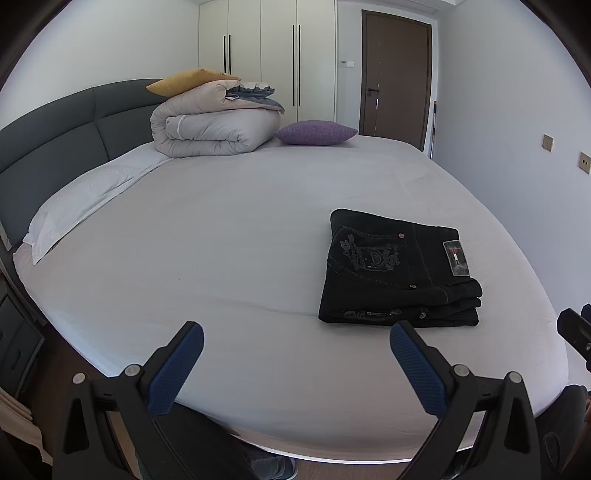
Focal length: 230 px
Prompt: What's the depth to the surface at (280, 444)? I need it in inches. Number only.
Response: 6.3

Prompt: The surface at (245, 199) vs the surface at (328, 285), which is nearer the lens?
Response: surface at (328, 285)

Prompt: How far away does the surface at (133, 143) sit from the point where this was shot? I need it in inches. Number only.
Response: 41.4

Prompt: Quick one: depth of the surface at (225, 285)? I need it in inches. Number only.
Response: 12.2

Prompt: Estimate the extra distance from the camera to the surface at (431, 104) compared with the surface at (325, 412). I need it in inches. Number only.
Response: 63.6

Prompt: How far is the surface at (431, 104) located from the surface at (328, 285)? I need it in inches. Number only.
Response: 109.4

